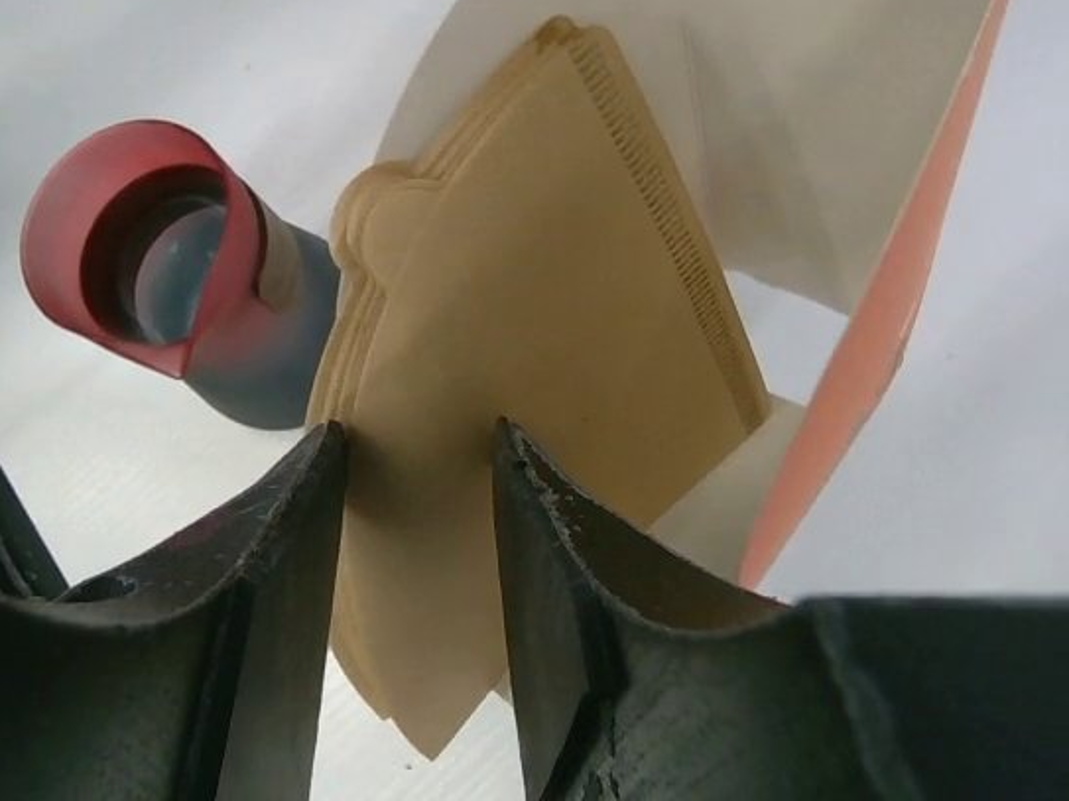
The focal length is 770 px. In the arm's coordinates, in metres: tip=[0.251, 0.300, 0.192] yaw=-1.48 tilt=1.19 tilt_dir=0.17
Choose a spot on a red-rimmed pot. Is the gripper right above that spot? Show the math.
Red-rimmed pot: pixel (164, 280)
Going straight down, the gripper lands at: (419, 439)
Offset right in the picture ~ -0.117 m
Offset up in the picture ~ 0.079 m
Picture right, in the arm's axes = (cos(yaw), sin(yaw)) = (cos(-1.48), sin(-1.48)) = (0.091, -0.996)
Picture up, in the arm's axes = (-sin(yaw), cos(yaw)) = (0.996, 0.091)
Move = offset right * picture right + offset up * picture up = -0.117 * (0.091, -0.996) + 0.079 * (0.996, 0.091) = (0.068, 0.124) m
New position = tip + move = (0.251, 0.300) + (0.068, 0.124) = (0.319, 0.424) m
Length of the move = sqrt(0.068**2 + 0.124**2) = 0.141 m
Lined up (within 0.02 m)? 0.141 >= 0.02, so no
